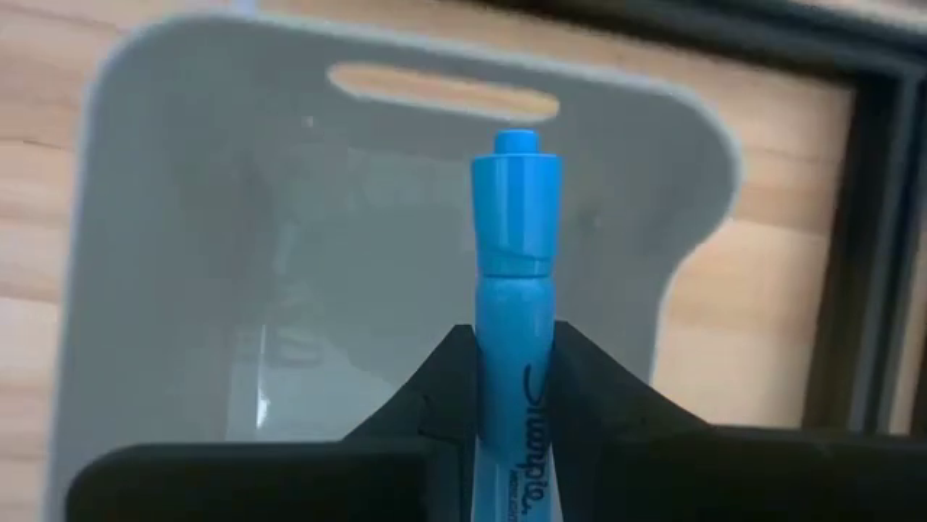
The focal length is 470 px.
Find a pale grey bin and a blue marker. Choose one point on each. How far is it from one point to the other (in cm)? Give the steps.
Pale grey bin: at (173, 290), depth ≈ 12.6 cm
Blue marker: at (510, 248), depth ≈ 8.8 cm
Offset in the image plane ≈ 8.7 cm
Depth offset = 12.6 − 8.8 = 3.8 cm
Straight-line distance = √(offset in the image plane² + depth offset²) = √(8.7² + 3.8²) = 9.5 cm
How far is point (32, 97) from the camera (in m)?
0.158
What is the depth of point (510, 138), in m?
0.088
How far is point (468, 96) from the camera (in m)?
0.178
